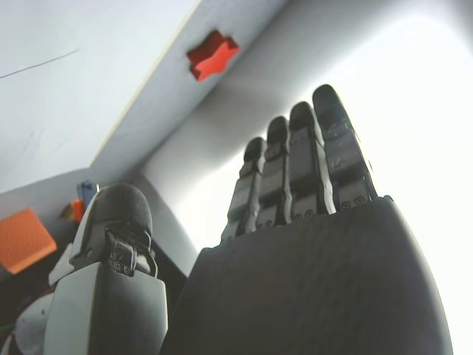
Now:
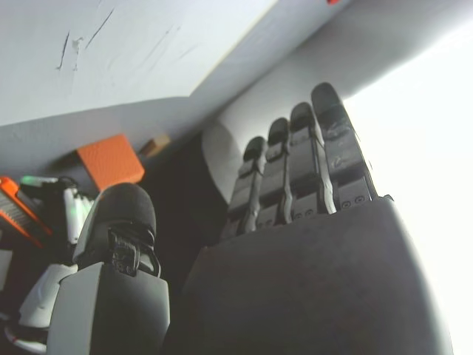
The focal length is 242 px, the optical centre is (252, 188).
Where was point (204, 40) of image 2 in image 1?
[79, 128]
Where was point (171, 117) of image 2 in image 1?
[80, 183]
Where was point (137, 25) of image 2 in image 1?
out of view
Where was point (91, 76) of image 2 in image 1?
out of view
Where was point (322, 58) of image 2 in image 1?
[219, 115]
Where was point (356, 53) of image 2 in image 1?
[244, 110]
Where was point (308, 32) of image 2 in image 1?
[200, 96]
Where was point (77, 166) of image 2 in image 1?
out of view
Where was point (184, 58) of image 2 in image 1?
[64, 144]
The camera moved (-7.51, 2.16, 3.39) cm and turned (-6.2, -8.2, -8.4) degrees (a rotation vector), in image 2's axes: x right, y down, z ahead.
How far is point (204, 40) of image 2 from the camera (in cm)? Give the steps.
Match in image 1: (79, 128)
Lens distortion: small
With the camera's turn undone = (79, 128) rotated by (6.2, 8.2, 8.4) degrees = (133, 84)
Disparity in x = 133 - 204 = -71 px
Pixels from centre = 133 - 252 = -119 px
Depth = (focal length * move right - pixels from centre * move ahead) / disparity = (242 * (-7.51) - (-119) * 3.39) / (-71) = (-1817.42 - (-403.41)) / (-71) = -1414.01 / (-71) = 19.9 cm
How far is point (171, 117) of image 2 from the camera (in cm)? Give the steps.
Match in image 1: (80, 183)
Lens distortion: small
With the camera's turn undone = (80, 183) rotated by (6.2, 8.2, 8.4) degrees = (130, 137)
Disparity in x = 130 - 171 = -41 px
Pixels from centre = 130 - 252 = -122 px
Depth = (focal length * move right - pixels from centre * move ahead) / disparity = (242 * (-7.51) - (-122) * 3.39) / (-41) = (-1817.42 - (-413.58)) / (-41) = -1403.84 / (-41) = 34.2 cm
